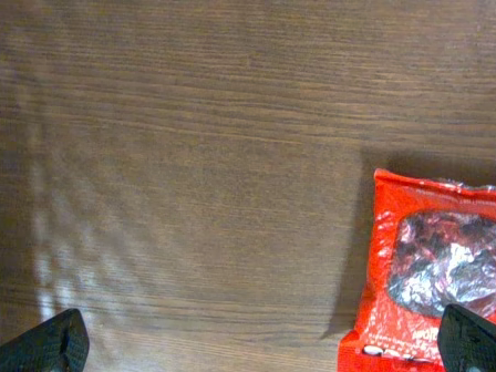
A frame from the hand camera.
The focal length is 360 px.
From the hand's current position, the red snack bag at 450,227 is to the right.
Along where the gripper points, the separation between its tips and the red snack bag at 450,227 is 0.14 meters.
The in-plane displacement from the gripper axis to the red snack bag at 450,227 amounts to 0.13 meters right and 0.05 meters down.
